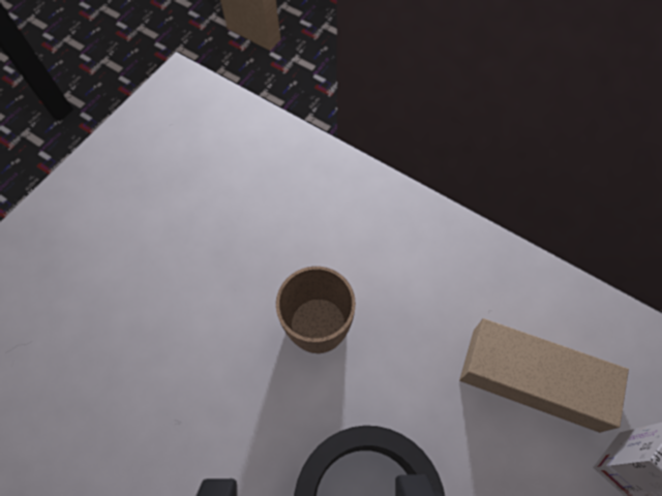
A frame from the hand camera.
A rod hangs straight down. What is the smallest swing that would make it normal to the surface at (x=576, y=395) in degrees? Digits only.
0
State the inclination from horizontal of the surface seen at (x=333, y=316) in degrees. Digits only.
0
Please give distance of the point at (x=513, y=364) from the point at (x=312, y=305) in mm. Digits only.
169
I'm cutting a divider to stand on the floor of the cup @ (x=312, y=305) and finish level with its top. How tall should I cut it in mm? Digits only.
56
